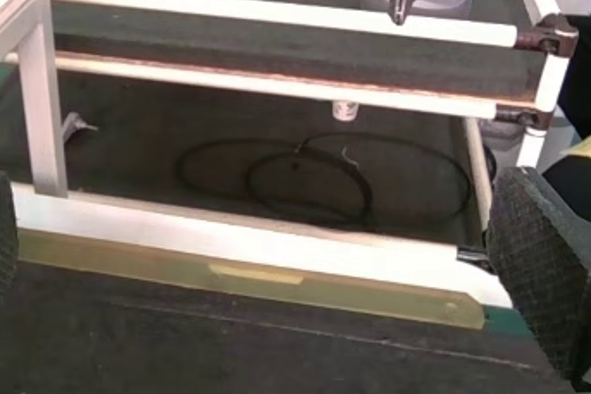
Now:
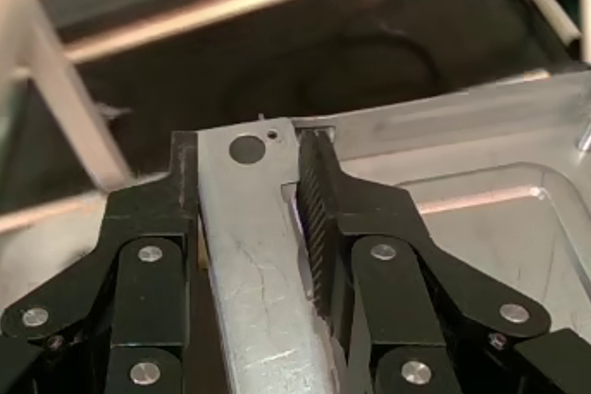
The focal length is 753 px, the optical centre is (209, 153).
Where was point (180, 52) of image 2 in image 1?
[162, 98]
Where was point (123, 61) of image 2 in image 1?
[107, 83]
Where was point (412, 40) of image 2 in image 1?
[361, 174]
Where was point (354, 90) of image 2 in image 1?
[293, 195]
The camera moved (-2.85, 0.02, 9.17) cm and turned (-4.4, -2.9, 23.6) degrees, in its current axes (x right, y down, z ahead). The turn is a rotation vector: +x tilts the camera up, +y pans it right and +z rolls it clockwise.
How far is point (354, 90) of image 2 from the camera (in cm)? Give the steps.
Match in image 1: (293, 195)
Lens distortion: small
With the camera's turn undone = (293, 195) rotated by (4.4, 2.9, -23.6) degrees = (329, 94)
Shift in x = 329 - 354 = -25 px
Pixels from centre = 329 - 209 = 120 px
Depth = (focal length · move right - pixels from centre · move ahead) / shift = (753 · (-2.85) - 120 · 9.17) / (-25) = (-2146.05 - 1100.4) / (-25) = -3246.45 / (-25) = 129.9 cm
